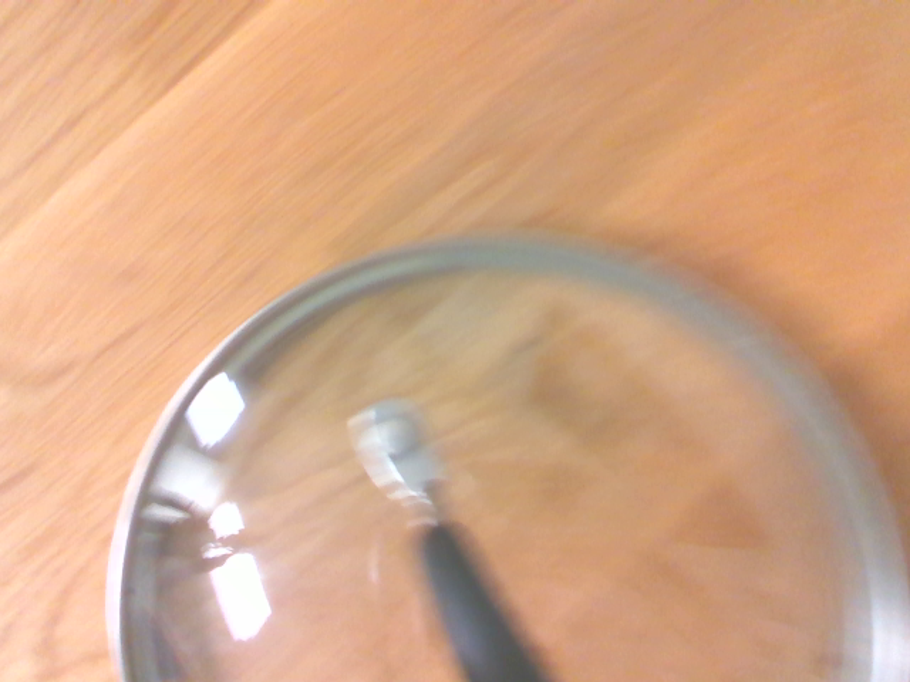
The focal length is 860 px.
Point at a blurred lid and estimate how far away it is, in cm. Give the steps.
Position in the image: (596, 469)
Endpoints: (140, 459), (865, 459)
Size in the image = 865 - 140 = 725 px
True size ≈ 15.2 cm
Depth = focal length · true size / size in the image = 860 · 15.2 / 725 = 18.0 cm
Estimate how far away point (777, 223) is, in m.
0.18
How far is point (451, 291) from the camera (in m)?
0.18
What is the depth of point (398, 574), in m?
0.18
